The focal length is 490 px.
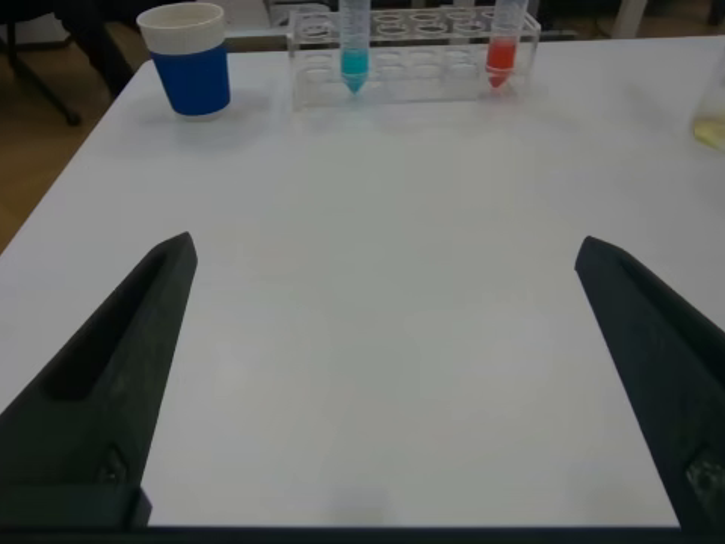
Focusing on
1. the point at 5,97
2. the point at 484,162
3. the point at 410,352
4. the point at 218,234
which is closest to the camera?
the point at 410,352

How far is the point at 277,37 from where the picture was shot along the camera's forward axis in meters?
1.943

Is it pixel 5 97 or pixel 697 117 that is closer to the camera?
pixel 697 117

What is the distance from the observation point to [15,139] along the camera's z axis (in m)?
1.927

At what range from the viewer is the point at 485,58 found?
1.782 ft

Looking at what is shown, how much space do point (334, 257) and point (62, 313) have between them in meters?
0.179

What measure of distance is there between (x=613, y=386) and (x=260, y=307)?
0.208 meters

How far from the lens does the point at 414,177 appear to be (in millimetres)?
411

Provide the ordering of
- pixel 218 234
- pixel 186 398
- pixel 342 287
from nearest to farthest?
pixel 186 398 < pixel 342 287 < pixel 218 234

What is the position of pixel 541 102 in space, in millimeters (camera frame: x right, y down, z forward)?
(186, -177, 511)

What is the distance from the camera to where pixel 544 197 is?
391 millimetres

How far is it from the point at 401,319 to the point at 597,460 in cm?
12.6

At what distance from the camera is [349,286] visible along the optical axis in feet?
1.049

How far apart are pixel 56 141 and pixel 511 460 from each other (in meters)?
2.210

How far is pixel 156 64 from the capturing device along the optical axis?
448mm

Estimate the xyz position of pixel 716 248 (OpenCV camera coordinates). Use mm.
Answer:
(249, -16, 347)

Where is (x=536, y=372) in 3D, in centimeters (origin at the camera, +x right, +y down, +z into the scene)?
(9.7, 5.6, 27.3)

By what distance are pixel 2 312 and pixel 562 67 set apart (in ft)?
1.975

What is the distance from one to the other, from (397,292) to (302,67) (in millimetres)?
350

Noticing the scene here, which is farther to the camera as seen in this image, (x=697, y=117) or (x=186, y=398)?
(x=697, y=117)

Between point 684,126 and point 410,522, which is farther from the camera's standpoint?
point 684,126

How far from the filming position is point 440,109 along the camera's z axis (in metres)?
0.498

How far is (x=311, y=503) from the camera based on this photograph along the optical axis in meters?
0.222
